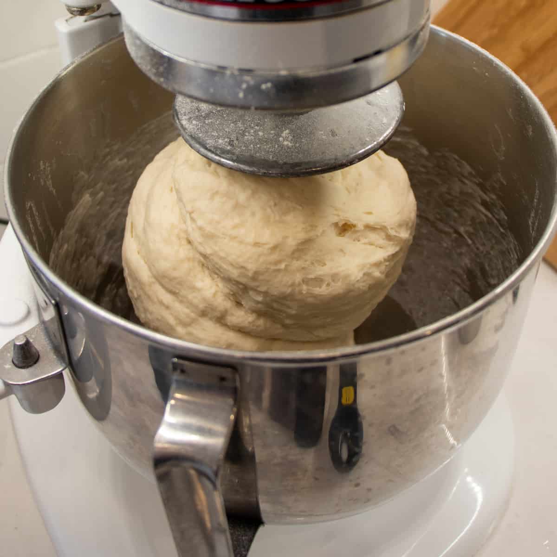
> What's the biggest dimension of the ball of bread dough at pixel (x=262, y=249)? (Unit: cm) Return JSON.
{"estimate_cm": 13.5}
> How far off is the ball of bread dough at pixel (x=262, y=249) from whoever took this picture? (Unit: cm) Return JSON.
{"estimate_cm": 42.1}
